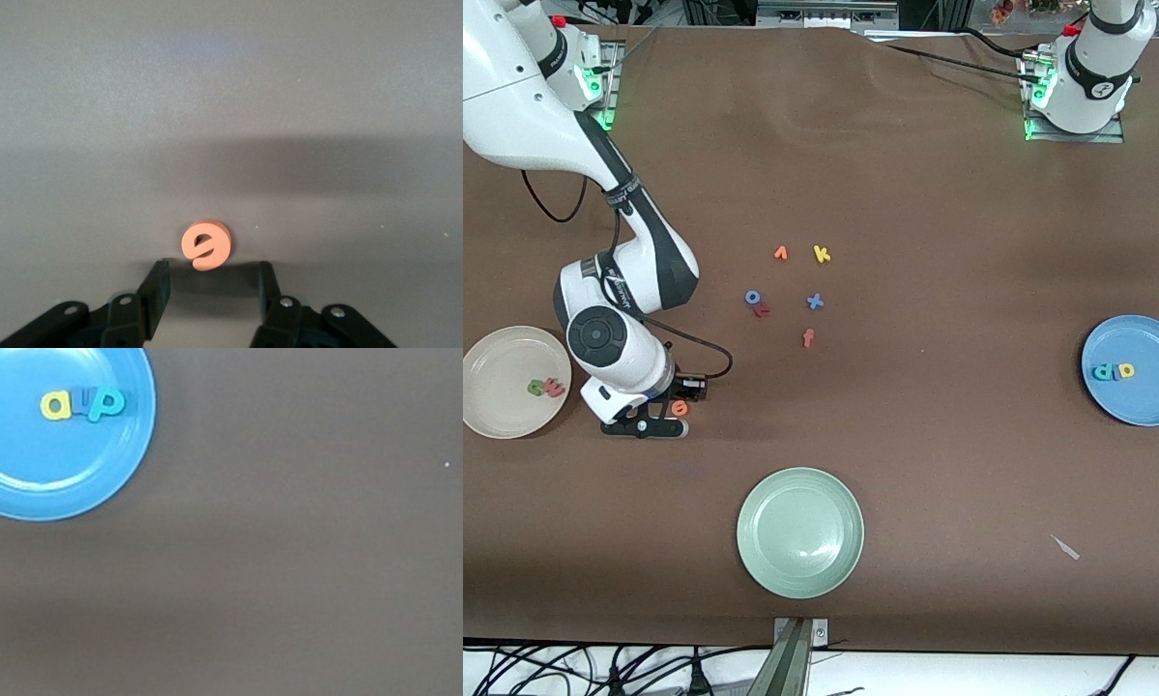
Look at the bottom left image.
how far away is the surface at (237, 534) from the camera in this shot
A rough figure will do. About 62 cm
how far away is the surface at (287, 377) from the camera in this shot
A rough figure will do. About 60 cm
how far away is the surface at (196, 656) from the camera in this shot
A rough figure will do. About 64 cm
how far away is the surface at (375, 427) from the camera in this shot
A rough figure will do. About 62 cm
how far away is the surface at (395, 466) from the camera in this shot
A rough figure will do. About 63 cm
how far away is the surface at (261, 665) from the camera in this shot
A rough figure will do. About 65 cm
